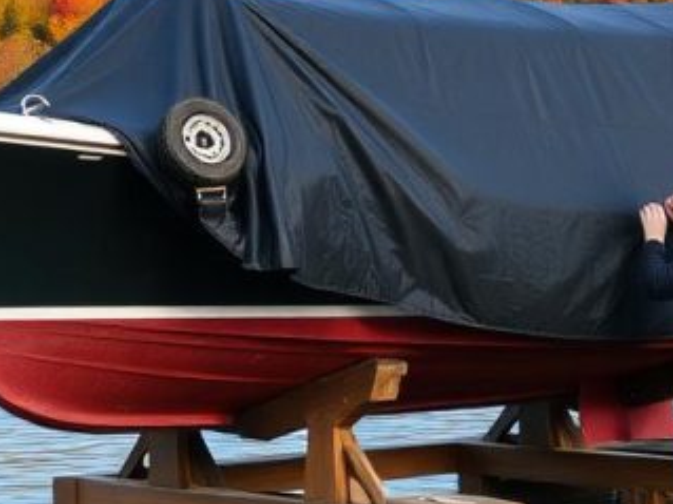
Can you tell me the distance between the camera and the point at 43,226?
12.7m

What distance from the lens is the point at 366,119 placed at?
13120mm

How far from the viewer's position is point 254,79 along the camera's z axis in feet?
41.8

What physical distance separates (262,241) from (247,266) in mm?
154

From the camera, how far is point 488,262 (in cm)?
1333

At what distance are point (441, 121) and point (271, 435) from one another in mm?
1930

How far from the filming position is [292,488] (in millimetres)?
15573

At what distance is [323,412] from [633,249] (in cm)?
193

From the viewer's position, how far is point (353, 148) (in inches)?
512

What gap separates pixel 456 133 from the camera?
13575mm

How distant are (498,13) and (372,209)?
2012 millimetres

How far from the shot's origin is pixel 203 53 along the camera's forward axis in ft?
42.2

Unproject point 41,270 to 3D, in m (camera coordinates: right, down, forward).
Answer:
(-1.44, 0.09, 12.78)

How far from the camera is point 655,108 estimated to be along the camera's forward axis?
1459 cm

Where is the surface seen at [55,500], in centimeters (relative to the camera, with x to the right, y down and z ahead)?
(-164, 146, 1535)

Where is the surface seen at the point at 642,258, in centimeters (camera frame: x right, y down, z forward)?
(152, 3, 1305)

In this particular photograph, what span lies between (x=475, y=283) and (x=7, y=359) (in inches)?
94.0

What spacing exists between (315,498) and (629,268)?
214 centimetres
